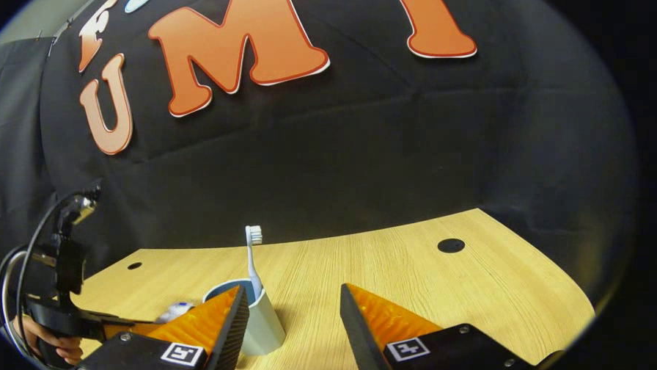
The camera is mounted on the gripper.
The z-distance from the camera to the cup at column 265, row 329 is 20.8 cm.
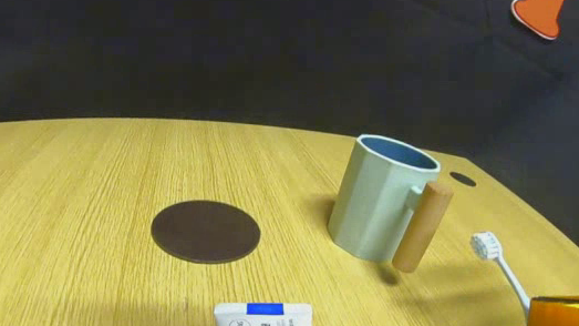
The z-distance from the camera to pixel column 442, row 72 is 66.4 cm.
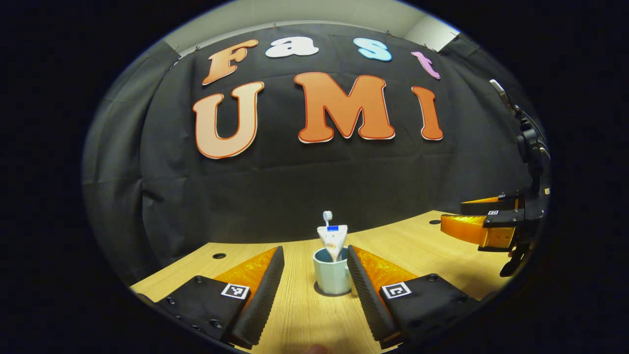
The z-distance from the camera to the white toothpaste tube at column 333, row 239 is 24.7 cm.
